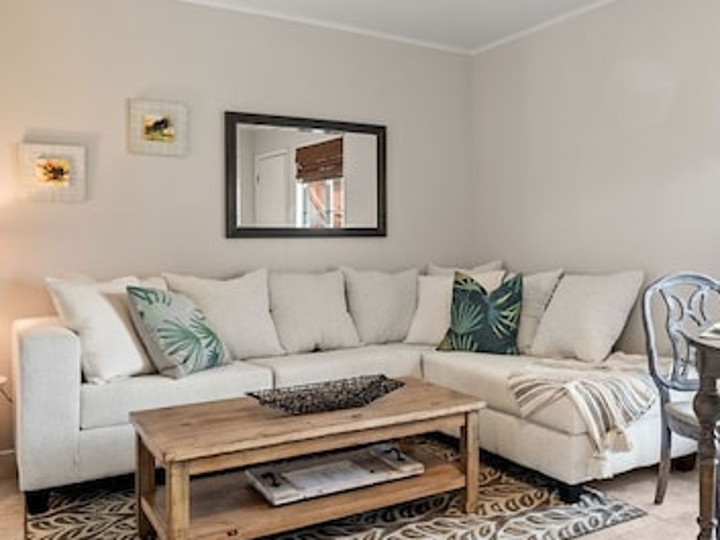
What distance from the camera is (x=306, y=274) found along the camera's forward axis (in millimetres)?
4344

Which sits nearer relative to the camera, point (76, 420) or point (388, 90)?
point (76, 420)

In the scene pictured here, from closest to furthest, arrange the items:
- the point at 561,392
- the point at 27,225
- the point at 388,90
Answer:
the point at 561,392, the point at 27,225, the point at 388,90

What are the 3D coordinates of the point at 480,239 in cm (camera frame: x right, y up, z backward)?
(85, 22, -495)

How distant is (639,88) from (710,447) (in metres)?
2.05

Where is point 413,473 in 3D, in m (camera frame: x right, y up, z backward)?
(0.21, -0.78, -2.78)

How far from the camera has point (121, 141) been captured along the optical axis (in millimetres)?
4070

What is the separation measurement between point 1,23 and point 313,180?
1.78m

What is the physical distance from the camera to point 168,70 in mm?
4158

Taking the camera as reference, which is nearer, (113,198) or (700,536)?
(700,536)

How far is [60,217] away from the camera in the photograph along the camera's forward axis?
394cm

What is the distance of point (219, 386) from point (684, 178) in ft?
7.99

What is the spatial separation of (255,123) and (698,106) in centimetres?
252

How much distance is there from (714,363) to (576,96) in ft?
7.44

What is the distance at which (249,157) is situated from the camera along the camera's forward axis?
4.39 metres

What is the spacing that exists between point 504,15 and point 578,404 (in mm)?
2467

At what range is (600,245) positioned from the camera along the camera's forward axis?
12.7 feet

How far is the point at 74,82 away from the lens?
3.96 meters

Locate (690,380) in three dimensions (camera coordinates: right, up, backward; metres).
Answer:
(1.37, -0.46, -2.82)

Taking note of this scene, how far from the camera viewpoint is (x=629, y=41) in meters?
3.64

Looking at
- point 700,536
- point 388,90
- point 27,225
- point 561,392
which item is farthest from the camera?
point 388,90

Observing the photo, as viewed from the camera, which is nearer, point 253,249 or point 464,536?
point 464,536

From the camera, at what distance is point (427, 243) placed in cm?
492
